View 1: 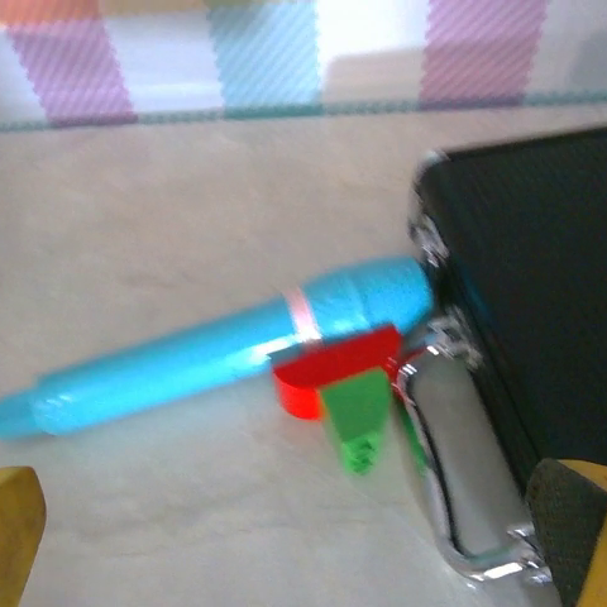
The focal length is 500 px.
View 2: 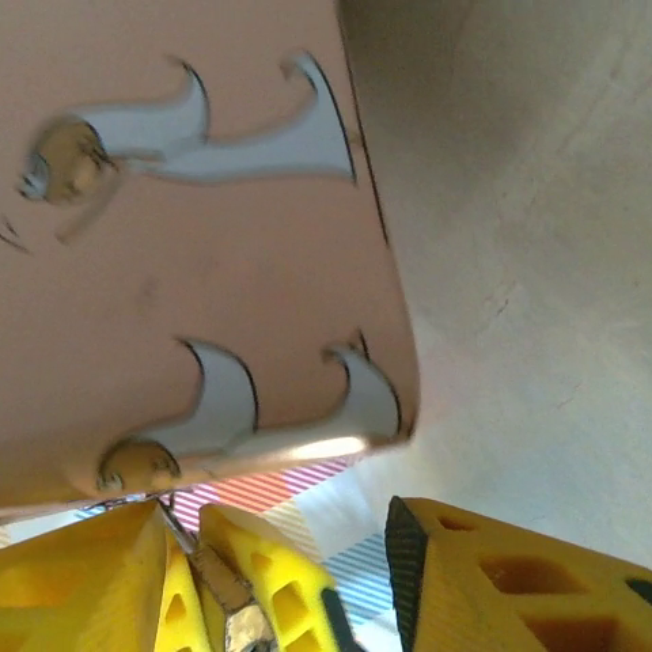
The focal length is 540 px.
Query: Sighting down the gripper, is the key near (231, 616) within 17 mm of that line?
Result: No
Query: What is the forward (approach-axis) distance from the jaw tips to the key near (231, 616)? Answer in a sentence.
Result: The key near (231, 616) lies ahead of the gripper tips, along the gripper axis, by 10 mm.
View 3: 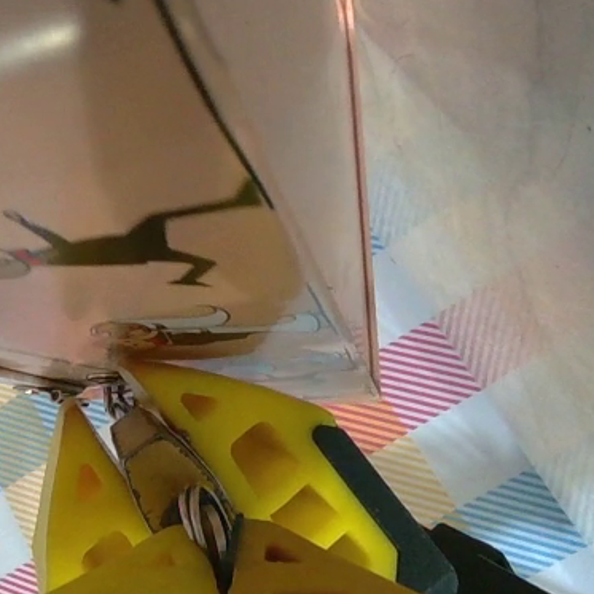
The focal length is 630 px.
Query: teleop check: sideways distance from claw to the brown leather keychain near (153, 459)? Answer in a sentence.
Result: Centering the tool tip on the brown leather keychain near (153, 459) calls for a sideways translation of 11 mm left.
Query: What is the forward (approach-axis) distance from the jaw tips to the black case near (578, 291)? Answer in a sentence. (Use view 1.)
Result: Projected onto the approach axis, the distance from the fingertips to the black case near (578, 291) comes to 115 mm.
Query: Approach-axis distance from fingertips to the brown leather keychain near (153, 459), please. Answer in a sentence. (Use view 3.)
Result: Looking down the gripper's axis, the fingertips are behind the brown leather keychain near (153, 459) by 15 mm.
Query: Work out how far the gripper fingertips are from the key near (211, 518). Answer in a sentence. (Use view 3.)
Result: The straight-line distance between the gripper tips and the key near (211, 518) is 7 mm.
